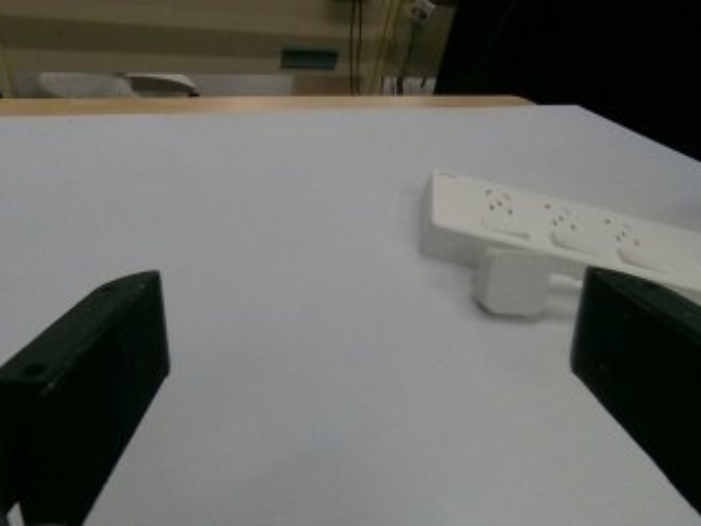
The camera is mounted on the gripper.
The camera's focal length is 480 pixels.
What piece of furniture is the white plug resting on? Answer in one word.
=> Table
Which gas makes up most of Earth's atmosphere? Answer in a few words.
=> Nitrogen gas
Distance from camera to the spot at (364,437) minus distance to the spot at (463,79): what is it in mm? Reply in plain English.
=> Close to -1426 millimetres.
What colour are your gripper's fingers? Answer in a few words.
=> Black or very dark
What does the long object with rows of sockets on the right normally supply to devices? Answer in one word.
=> Electricity
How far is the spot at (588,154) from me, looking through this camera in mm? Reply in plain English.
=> The spot at (588,154) sits about 550 millimetres away.
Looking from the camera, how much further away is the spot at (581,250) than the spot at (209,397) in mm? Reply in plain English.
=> About 115 millimetres further away.
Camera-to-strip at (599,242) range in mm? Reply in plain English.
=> 323 millimetres from the camera.
